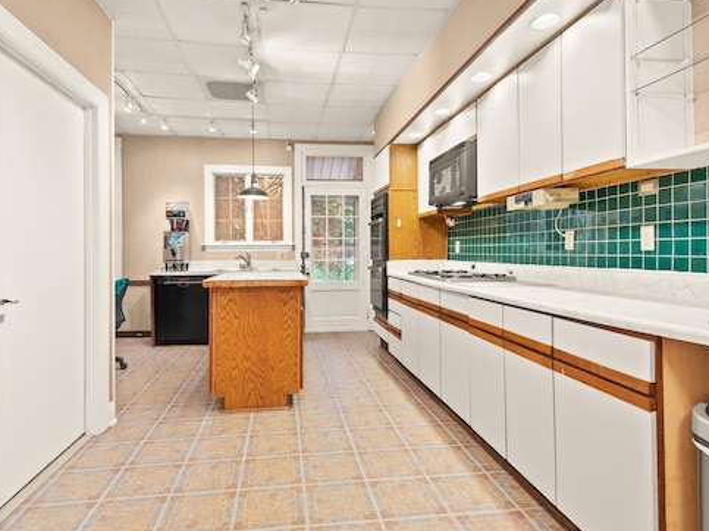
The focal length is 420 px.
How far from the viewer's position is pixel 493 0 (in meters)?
2.27

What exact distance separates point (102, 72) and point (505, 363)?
304cm

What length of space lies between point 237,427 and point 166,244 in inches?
137

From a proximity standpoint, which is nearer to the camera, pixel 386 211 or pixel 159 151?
pixel 386 211

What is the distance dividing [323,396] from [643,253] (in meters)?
2.36

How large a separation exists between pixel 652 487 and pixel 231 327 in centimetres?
246

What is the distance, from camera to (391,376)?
397 cm

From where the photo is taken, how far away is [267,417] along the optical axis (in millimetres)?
2957

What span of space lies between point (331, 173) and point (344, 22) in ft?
10.5

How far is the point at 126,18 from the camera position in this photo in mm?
2752

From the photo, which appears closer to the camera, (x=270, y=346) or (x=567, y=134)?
(x=567, y=134)

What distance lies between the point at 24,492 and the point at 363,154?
17.4ft

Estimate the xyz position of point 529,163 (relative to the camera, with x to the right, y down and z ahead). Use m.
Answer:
(1.04, -0.62, 2.55)

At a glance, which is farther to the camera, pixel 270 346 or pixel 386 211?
pixel 386 211

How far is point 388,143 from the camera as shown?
4518mm

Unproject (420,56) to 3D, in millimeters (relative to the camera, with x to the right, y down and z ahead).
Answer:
(545, -1761, 3461)

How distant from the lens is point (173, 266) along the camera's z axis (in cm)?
547

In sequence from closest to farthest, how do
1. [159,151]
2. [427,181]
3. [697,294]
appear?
[697,294], [427,181], [159,151]

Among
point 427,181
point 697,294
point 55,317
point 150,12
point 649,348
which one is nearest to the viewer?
point 649,348

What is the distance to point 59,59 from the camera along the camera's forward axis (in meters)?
2.09

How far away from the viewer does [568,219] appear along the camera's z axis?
107 inches

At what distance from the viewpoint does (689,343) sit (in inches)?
54.4

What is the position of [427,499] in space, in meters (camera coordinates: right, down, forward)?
(0.34, 1.09, 2.04)
